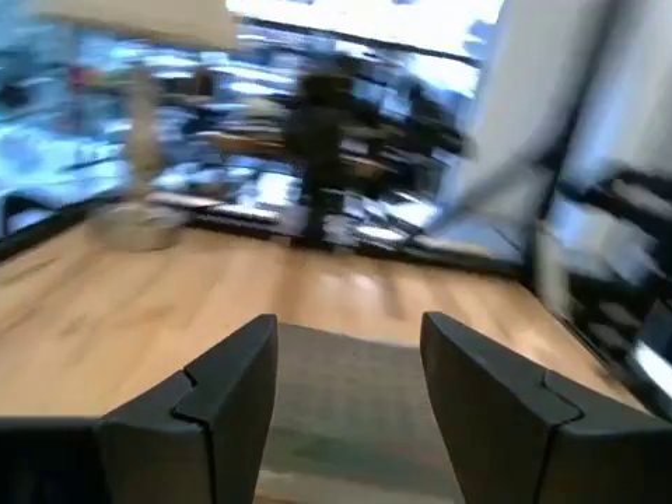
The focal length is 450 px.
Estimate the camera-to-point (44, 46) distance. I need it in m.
4.049 metres

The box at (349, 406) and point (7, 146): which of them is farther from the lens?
point (7, 146)

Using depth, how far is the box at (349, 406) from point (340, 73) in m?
0.431 metres

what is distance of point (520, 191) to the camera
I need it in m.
0.796 metres

